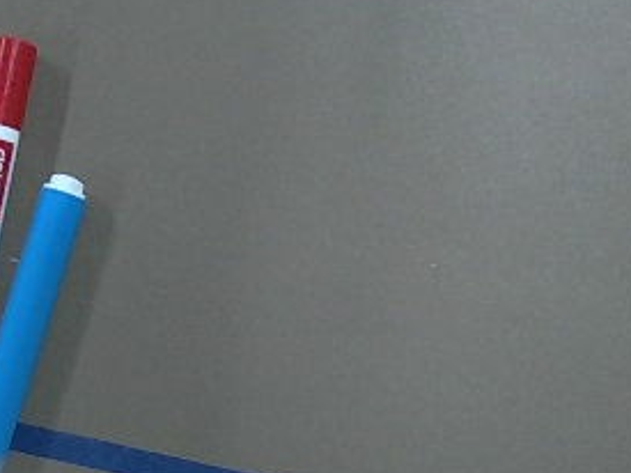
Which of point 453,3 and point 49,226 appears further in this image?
point 453,3

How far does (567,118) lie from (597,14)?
0.126ft

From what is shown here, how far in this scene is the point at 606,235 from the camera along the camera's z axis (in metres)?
0.371

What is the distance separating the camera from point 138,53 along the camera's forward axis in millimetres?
379

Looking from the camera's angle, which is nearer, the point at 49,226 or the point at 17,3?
the point at 49,226

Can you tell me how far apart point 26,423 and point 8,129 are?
0.334 feet

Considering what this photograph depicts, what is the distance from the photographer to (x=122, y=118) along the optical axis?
0.376 meters

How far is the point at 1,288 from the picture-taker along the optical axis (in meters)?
0.369

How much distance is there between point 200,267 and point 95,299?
0.039m

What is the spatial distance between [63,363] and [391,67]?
0.155 meters

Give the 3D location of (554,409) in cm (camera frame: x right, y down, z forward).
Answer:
(8.2, 5.9, 36.3)

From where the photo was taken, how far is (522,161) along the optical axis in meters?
0.374

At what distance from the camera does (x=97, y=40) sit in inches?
14.93

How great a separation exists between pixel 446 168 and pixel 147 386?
0.422 ft

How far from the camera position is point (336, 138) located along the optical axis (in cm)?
37.5

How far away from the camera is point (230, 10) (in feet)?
1.249

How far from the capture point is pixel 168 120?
0.376 metres

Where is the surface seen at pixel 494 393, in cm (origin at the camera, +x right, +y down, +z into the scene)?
(6.1, 5.4, 36.3)

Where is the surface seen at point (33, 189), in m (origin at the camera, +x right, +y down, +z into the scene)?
(-0.100, -0.017, 0.373)

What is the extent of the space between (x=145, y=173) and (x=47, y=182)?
35 millimetres
